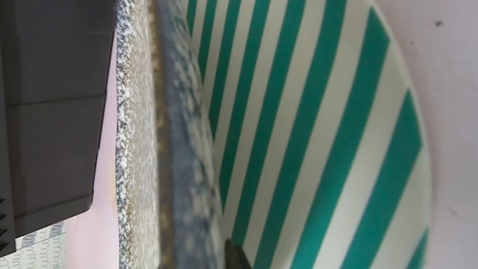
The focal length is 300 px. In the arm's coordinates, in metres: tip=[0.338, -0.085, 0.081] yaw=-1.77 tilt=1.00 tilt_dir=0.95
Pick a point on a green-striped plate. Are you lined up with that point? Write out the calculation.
Green-striped plate: pixel (309, 108)
Going straight down, the gripper lands at: (327, 204)
Offset right in the image ≈ -0.010 m
Offset up in the image ≈ 0.040 m
Image right, in the arm's axes = (cos(yaw), sin(yaw)) = (cos(-1.77), sin(-1.77)) = (-0.198, -0.980)
Image up, in the arm's axes = (-sin(yaw), cos(yaw)) = (0.980, -0.198)
Move = offset right * image right + offset up * image up = -0.010 * (-0.198, -0.980) + 0.040 * (0.980, -0.198) = (0.041, 0.002) m
Target = tip + move = (0.338, -0.085) + (0.041, 0.002) = (0.379, -0.083) m
Distance to move = sqrt(0.041^2 + 0.002^2) = 0.041 m
Lined up (within 0.02 m)? 0.041 >= 0.02, so no
